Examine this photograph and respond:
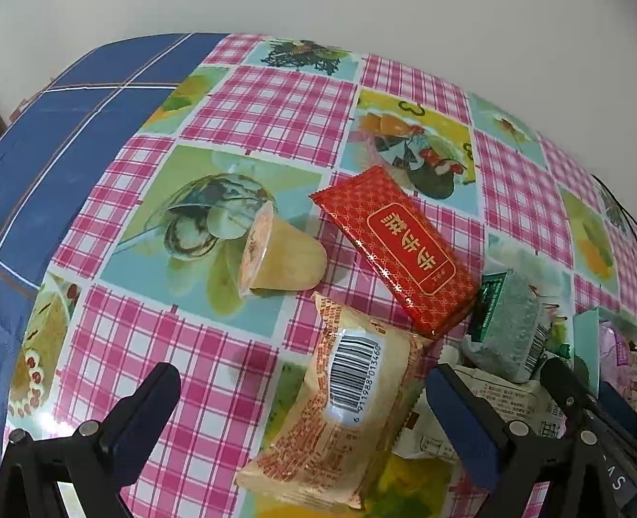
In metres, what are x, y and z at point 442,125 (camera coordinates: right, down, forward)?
(0.119, -0.130, 0.245)

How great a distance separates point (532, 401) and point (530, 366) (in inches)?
0.90

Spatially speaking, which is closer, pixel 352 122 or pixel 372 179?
pixel 372 179

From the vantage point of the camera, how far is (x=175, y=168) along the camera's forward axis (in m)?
0.186

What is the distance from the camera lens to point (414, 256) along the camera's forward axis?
6.64 inches

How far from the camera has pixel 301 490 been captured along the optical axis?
0.095m

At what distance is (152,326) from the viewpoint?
5.46 inches

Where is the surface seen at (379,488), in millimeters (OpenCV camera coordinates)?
(35, 120, 119)

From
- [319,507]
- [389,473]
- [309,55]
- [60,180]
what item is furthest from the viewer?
[309,55]

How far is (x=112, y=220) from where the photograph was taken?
0.163 metres

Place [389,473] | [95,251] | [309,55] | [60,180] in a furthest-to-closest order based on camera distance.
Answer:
1. [309,55]
2. [60,180]
3. [95,251]
4. [389,473]

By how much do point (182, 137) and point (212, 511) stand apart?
0.823 feet

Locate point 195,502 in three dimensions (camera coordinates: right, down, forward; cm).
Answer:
(-6.1, 12.3, 10.1)

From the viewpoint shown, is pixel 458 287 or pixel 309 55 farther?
pixel 309 55

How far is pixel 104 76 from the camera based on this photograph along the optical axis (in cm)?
24.7

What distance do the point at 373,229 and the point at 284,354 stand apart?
0.288ft

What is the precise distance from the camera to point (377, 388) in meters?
0.110

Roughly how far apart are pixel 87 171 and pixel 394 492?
31.2 cm

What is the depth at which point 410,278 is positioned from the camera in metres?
0.161

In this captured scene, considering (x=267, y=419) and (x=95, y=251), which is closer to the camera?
(x=267, y=419)

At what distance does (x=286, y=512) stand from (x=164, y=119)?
0.967 ft

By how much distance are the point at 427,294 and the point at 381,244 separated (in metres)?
0.039

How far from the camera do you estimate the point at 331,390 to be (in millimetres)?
110
